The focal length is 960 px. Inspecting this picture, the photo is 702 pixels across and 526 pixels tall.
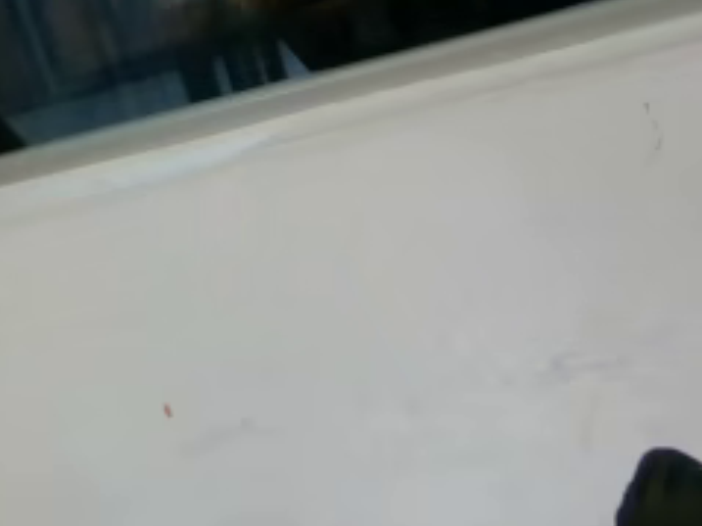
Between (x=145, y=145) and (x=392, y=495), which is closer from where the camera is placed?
(x=145, y=145)

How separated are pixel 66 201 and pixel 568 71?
33.8cm

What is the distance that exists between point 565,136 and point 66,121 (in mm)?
360

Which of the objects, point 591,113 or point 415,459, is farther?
point 415,459

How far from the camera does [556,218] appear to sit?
2.142 ft

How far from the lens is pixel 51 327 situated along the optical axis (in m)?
0.69

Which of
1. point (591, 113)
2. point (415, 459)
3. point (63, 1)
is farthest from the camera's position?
point (415, 459)

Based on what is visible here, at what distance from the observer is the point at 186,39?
688mm

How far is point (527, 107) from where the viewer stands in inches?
24.43

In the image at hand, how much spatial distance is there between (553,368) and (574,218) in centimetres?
11.1

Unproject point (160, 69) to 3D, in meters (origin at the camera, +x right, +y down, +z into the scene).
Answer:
(-0.143, -0.145, 0.696)

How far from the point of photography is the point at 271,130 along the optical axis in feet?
2.05

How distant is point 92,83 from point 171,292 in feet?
0.56

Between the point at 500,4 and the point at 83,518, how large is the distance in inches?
19.89

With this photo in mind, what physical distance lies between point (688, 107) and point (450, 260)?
171 millimetres

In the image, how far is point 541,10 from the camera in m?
0.70

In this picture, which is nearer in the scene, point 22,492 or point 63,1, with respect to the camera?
point 63,1

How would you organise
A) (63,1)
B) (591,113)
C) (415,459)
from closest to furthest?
(591,113), (63,1), (415,459)

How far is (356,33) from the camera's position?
0.69m

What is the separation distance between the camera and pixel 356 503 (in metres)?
0.75

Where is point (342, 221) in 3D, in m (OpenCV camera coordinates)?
(-0.008, -0.028, 0.652)

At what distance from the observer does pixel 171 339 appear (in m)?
0.69

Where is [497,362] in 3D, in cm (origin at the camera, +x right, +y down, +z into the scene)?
(9.5, 6.6, 69.9)
